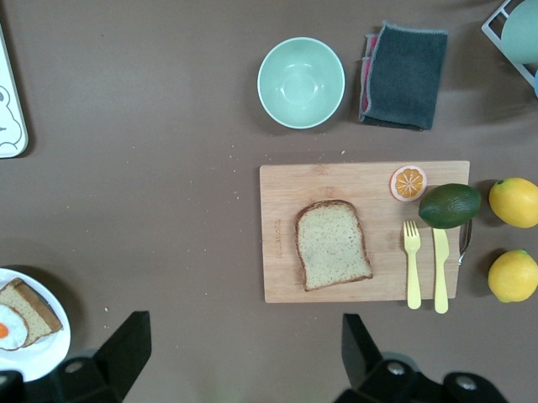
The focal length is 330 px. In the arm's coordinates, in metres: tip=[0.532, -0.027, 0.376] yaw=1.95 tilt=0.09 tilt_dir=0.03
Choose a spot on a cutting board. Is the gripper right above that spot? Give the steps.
Cutting board: pixel (290, 188)
Going straight down, the gripper lands at: (269, 195)
Offset right in the image: about 0.035 m
Offset up in the image: about 0.011 m
Image right, in the arm's axes = (cos(yaw), sin(yaw)) = (cos(1.95), sin(1.95)) = (-0.370, 0.929)
Image up, in the arm's axes = (-sin(yaw), cos(yaw)) = (-0.929, -0.370)
Move = offset right * image right + offset up * image up = 0.035 * (-0.370, 0.929) + 0.011 * (-0.929, -0.370) = (-0.023, 0.028) m
Target = tip + move = (0.532, -0.027) + (-0.023, 0.028) = (0.509, 0.001) m
Length of the move = sqrt((-0.023)^2 + 0.028^2) = 0.036 m
Lined up (within 0.02 m)? 0.036 >= 0.02, so no
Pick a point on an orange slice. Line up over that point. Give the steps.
Orange slice: pixel (408, 180)
Going straight down, the gripper lands at: (269, 195)
Offset right in the image: about 0.218 m
Offset up in the image: about 0.025 m
Image right, in the arm's axes = (cos(yaw), sin(yaw)) = (cos(1.95), sin(1.95)) = (-0.370, 0.929)
Image up, in the arm's axes = (-sin(yaw), cos(yaw)) = (-0.929, -0.370)
Move = offset right * image right + offset up * image up = 0.218 * (-0.370, 0.929) + 0.025 * (-0.929, -0.370) = (-0.104, 0.193) m
Target = tip + move = (0.532, -0.027) + (-0.104, 0.193) = (0.428, 0.166) m
Length of the move = sqrt((-0.104)^2 + 0.193^2) = 0.219 m
Lined up to begin with (within 0.02 m)? 0.219 >= 0.02, so no
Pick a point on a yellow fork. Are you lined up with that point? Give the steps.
Yellow fork: pixel (412, 238)
Going straight down, the gripper lands at: (269, 195)
Offset right in the image: about 0.230 m
Offset up in the image: about -0.070 m
Image right, in the arm's axes = (cos(yaw), sin(yaw)) = (cos(1.95), sin(1.95)) = (-0.370, 0.929)
Image up, in the arm's axes = (-sin(yaw), cos(yaw)) = (-0.929, -0.370)
Move = offset right * image right + offset up * image up = 0.230 * (-0.370, 0.929) + (-0.070) * (-0.929, -0.370) = (-0.020, 0.240) m
Target = tip + move = (0.532, -0.027) + (-0.020, 0.240) = (0.512, 0.213) m
Length of the move = sqrt((-0.020)^2 + 0.240^2) = 0.241 m
Lined up (within 0.02 m)? 0.241 >= 0.02, so no
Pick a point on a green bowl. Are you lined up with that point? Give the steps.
Green bowl: pixel (301, 80)
Going straight down, the gripper lands at: (269, 195)
Offset right in the image: about 0.049 m
Offset up in the image: about 0.174 m
Image right, in the arm's axes = (cos(yaw), sin(yaw)) = (cos(1.95), sin(1.95)) = (-0.370, 0.929)
Image up, in the arm's axes = (-sin(yaw), cos(yaw)) = (-0.929, -0.370)
Move = offset right * image right + offset up * image up = 0.049 * (-0.370, 0.929) + 0.174 * (-0.929, -0.370) = (-0.180, -0.019) m
Target = tip + move = (0.532, -0.027) + (-0.180, -0.019) = (0.352, -0.046) m
Length of the move = sqrt((-0.180)^2 + (-0.019)^2) = 0.181 m
Lined up (within 0.02 m)? 0.181 >= 0.02, so no
